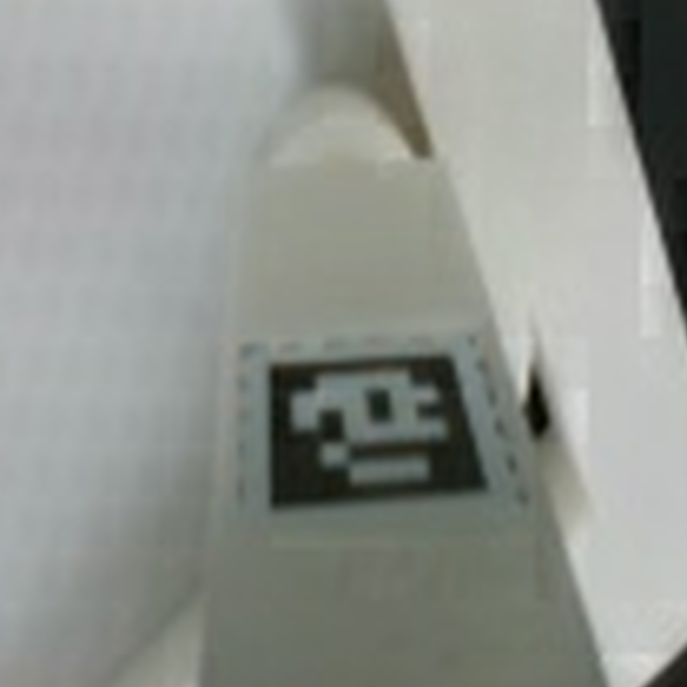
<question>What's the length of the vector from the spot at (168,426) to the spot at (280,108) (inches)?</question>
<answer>1.5 inches</answer>
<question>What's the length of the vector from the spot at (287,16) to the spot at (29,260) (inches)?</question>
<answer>2.0 inches</answer>
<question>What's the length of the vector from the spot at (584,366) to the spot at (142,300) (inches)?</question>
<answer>3.0 inches</answer>
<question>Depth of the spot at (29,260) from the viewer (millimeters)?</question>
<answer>The spot at (29,260) sits about 185 millimeters away.</answer>
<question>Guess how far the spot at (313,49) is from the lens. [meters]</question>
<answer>Roughly 0.182 meters.</answer>
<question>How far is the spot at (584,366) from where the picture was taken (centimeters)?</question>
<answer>I'd estimate 16.4 centimeters.</answer>
